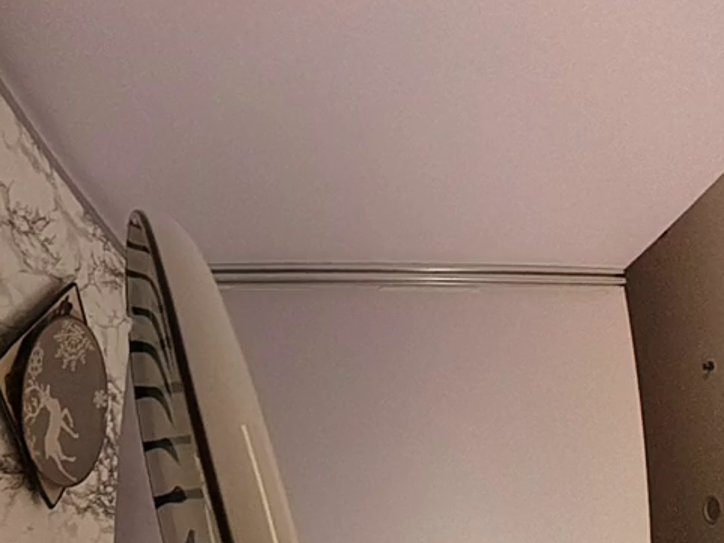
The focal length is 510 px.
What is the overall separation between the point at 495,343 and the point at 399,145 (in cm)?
44.1

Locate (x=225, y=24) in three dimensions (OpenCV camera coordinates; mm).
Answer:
(-127, -237, 434)

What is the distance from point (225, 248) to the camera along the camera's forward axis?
2.781 ft

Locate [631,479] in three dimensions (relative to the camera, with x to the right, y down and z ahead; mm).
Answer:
(495, 367, 781)

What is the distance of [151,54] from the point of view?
1.501ft

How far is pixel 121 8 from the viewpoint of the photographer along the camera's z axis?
1.304 ft

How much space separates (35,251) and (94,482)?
353mm

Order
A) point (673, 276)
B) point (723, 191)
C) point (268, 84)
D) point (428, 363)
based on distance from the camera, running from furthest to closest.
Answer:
point (673, 276)
point (723, 191)
point (428, 363)
point (268, 84)

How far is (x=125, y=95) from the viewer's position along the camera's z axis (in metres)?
0.505

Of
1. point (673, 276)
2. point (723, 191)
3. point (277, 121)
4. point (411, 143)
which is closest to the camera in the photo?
point (277, 121)

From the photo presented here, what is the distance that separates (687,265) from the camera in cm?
202.3

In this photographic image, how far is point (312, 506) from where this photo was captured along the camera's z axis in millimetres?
751

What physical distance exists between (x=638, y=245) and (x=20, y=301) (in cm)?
97.1

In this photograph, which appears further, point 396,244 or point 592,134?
point 396,244

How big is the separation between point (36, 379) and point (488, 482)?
2.266ft

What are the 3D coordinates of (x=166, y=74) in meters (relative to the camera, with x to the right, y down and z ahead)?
(-0.204, -0.212, 0.484)

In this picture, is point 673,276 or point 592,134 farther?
point 673,276

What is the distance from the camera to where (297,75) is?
503 millimetres

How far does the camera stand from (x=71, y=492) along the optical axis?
0.563 m

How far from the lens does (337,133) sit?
0.591 metres

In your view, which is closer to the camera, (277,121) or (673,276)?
(277,121)

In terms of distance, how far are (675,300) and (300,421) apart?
2047mm

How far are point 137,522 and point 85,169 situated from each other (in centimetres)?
55.3
